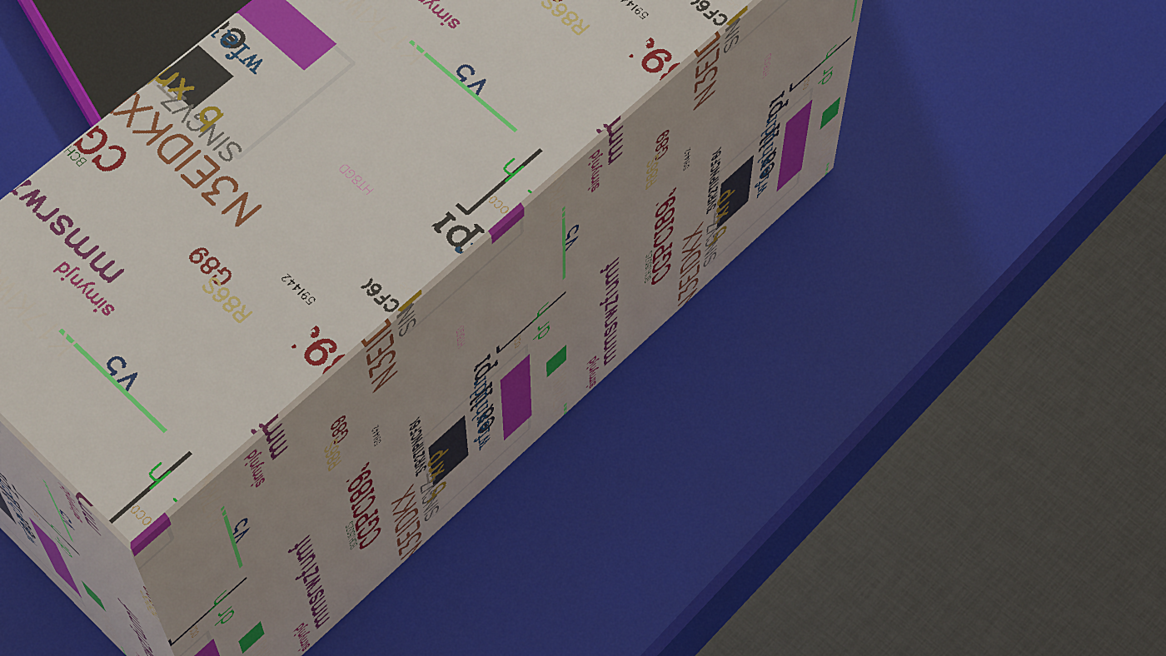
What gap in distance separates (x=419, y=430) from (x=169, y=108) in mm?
72

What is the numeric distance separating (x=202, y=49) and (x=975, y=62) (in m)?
0.186

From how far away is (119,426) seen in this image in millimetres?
394

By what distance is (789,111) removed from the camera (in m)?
0.481

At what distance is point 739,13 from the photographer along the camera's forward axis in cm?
43.0

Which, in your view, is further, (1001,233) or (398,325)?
(1001,233)

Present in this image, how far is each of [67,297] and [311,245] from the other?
40mm

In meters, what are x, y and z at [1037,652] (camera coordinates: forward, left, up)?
(1.197, -0.217, -0.155)

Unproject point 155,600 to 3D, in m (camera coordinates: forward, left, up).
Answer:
(0.405, 0.069, -0.044)

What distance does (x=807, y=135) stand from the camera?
498 millimetres

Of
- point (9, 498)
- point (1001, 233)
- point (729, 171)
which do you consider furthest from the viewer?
point (1001, 233)

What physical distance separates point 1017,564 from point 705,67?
0.823 m

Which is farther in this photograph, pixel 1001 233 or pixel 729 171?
pixel 1001 233

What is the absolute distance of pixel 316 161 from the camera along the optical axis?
0.416 m

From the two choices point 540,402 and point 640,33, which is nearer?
point 640,33

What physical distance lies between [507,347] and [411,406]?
0.025 meters

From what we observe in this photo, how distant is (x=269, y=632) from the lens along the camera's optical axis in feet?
1.491

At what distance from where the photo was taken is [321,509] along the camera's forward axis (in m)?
0.434

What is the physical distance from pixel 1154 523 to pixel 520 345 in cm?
83.1

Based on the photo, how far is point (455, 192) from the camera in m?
0.413

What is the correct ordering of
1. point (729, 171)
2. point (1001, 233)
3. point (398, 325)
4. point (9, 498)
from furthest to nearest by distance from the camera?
point (1001, 233)
point (729, 171)
point (9, 498)
point (398, 325)

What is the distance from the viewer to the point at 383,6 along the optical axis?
43.0 centimetres

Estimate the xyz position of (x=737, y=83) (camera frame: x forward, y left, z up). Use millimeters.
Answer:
(450, -28, 44)
